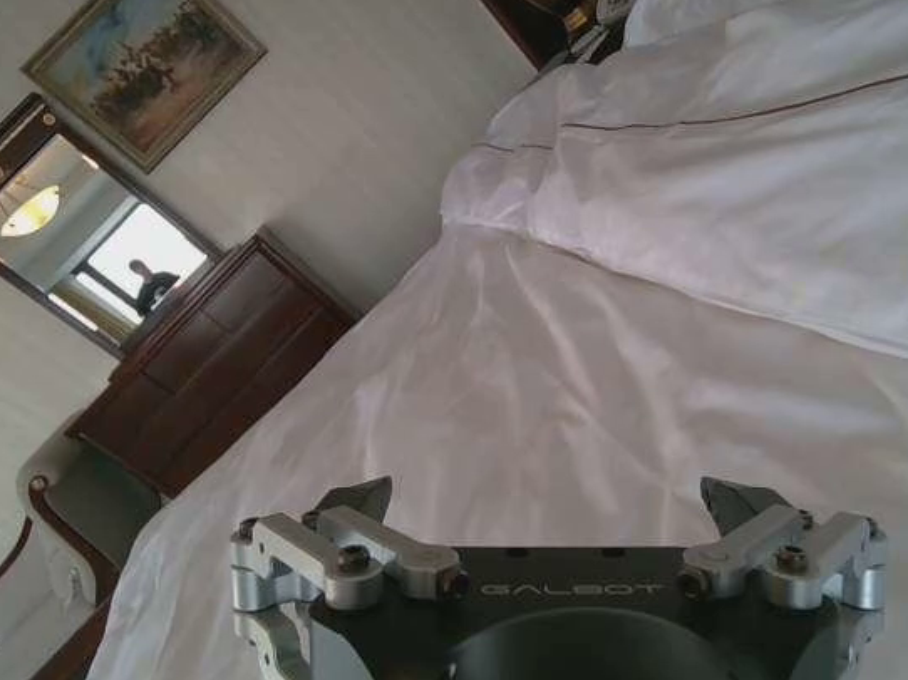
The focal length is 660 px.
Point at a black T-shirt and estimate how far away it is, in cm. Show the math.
Position in the image: (153, 288)
Edges: (136, 309), (167, 274)
Apparent span = sqrt((167 - 136)^2 + (309 - 274)^2) = 47 px
Real span: about 21.8 cm
Distance from the camera = focal length * real span / apparent span = 660 * 21.8 / 47 = 306.1 cm
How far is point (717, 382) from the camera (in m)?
0.483
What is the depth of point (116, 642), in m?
1.096
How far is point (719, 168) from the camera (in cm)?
54.8
